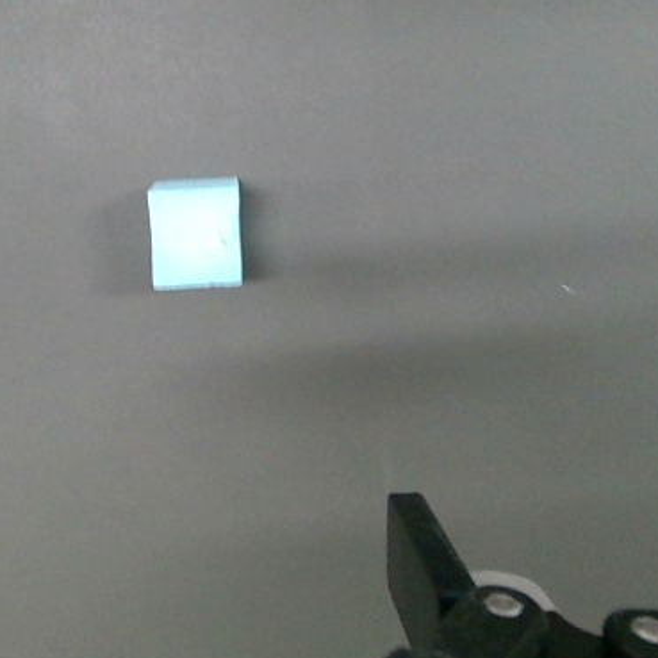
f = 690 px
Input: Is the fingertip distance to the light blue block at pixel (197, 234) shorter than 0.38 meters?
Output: Yes
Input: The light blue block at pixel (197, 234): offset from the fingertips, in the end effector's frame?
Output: Left 0.013 meters, up 0.066 meters and forward 0.285 meters
